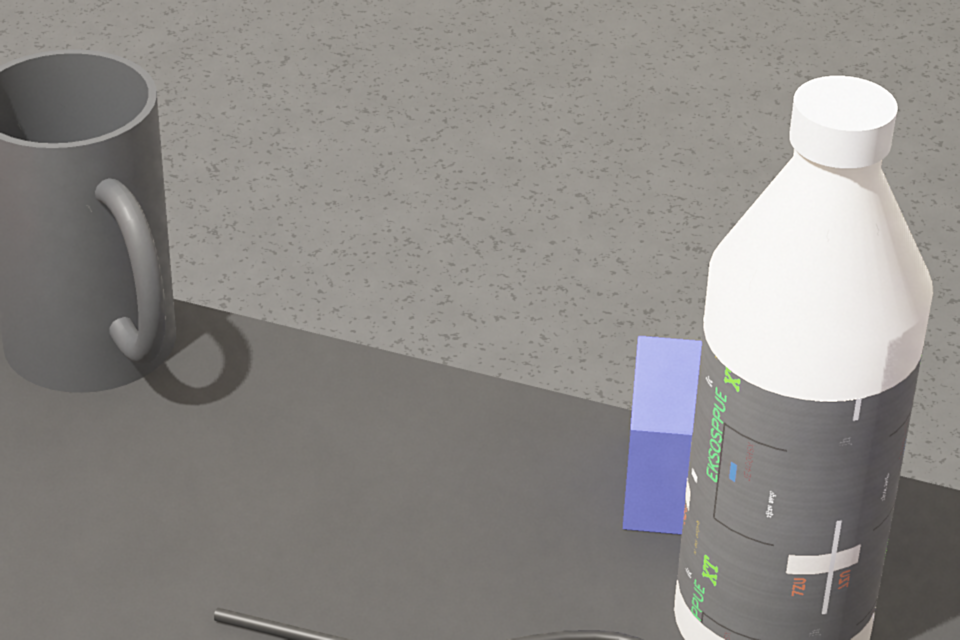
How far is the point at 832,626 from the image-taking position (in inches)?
29.04

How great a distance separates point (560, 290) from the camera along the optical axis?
213.0 cm

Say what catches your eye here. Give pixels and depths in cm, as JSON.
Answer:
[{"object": "mug", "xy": [82, 222], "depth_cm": 81.9}]

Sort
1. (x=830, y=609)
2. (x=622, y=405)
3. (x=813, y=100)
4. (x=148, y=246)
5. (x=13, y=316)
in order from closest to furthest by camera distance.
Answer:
(x=813, y=100) < (x=830, y=609) < (x=148, y=246) < (x=13, y=316) < (x=622, y=405)

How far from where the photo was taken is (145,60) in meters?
2.452

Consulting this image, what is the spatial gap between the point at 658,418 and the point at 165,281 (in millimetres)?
210

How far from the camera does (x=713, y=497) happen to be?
719 mm

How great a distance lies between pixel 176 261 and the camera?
215.4 cm

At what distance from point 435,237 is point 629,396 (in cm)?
30.3

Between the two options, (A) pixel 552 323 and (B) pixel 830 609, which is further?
(A) pixel 552 323

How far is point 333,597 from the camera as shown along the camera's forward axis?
780 millimetres

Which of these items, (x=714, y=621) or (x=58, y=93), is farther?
(x=58, y=93)

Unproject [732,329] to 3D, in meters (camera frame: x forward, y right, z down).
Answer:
(0.677, 0.077, 0.003)

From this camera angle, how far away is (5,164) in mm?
807

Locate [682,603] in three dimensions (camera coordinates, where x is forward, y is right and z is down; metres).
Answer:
(0.764, 0.070, 0.098)

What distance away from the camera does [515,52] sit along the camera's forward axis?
2.482 m

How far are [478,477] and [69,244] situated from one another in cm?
17.6

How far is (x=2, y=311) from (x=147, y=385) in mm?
63
